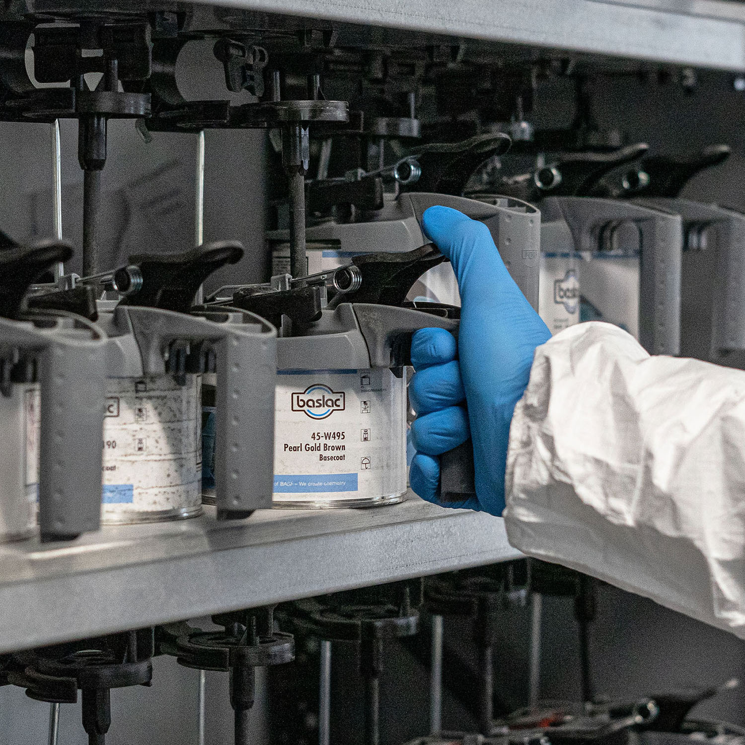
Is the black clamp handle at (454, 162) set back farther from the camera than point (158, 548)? yes
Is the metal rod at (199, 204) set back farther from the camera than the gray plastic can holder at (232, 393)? yes
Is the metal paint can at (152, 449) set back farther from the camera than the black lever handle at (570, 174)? no
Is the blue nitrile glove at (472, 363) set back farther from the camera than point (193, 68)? no
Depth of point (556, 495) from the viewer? 83.4 cm
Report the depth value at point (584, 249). 106.5 cm
